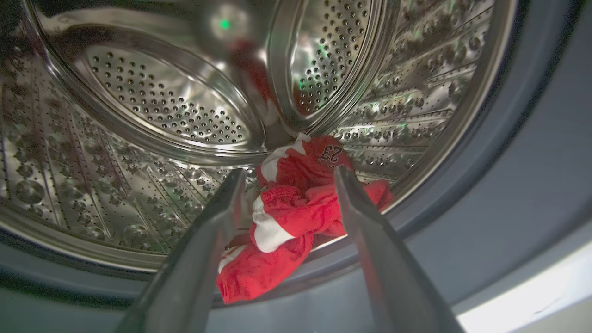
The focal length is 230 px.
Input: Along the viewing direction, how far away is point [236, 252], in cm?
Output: Around 21.0 centimetres
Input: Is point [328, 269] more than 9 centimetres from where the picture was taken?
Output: Yes
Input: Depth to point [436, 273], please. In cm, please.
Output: Around 16.4 centimetres
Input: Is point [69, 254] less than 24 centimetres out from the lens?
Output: Yes
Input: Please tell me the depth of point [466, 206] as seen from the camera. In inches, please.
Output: Around 6.3 inches
